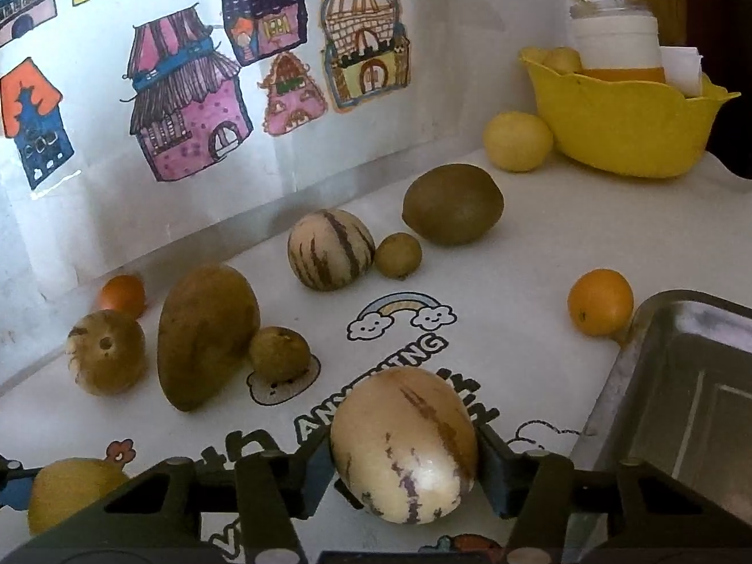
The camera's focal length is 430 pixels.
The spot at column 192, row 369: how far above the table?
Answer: It's 27mm up.
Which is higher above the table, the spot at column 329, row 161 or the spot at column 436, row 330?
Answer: It's the spot at column 329, row 161.
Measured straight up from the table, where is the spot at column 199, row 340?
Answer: Its height is 37mm.
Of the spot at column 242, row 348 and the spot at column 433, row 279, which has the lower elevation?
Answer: It's the spot at column 433, row 279.
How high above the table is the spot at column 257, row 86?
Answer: It's 120mm up.
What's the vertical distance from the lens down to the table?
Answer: It's 156mm up.
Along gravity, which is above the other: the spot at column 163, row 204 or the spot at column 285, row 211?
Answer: The spot at column 163, row 204 is higher.
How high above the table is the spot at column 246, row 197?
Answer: Its height is 45mm.
